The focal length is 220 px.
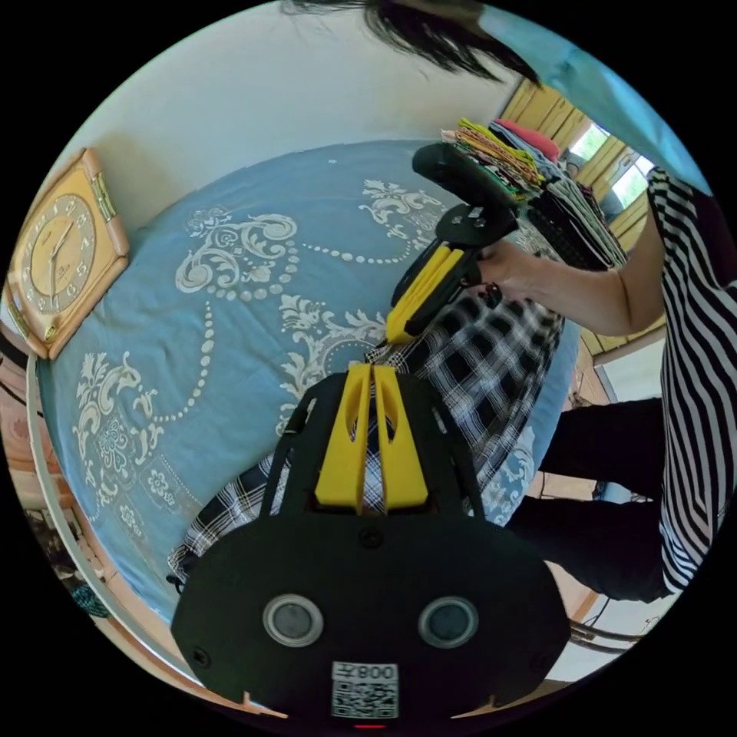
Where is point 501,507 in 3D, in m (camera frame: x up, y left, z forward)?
(-0.191, -0.192, 0.246)

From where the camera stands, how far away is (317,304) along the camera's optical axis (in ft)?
0.896

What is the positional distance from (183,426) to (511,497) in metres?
0.457

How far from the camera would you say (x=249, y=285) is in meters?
0.260

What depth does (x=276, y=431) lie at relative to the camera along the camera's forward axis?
8.77 inches

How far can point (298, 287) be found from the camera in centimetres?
27.4

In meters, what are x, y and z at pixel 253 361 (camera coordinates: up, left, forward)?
(0.018, 0.139, 0.237)

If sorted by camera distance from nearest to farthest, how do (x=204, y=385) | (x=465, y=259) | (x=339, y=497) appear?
(x=339, y=497), (x=465, y=259), (x=204, y=385)

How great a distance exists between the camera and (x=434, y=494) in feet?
0.204

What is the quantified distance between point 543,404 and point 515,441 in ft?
0.352

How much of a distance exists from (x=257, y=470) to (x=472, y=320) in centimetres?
34.7

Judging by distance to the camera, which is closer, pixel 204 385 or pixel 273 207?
pixel 204 385

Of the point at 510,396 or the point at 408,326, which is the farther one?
the point at 510,396

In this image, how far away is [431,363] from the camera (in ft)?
0.884

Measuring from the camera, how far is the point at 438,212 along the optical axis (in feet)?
1.275

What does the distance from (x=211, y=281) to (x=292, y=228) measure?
0.157 metres

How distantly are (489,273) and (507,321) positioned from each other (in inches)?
7.17

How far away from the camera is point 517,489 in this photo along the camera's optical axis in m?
0.258

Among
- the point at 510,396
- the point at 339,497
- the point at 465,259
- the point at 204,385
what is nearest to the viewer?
the point at 339,497

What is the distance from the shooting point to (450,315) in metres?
0.290

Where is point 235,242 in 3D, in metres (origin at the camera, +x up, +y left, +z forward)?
(0.218, 0.219, 0.272)

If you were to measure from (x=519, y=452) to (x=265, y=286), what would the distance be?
1.453ft
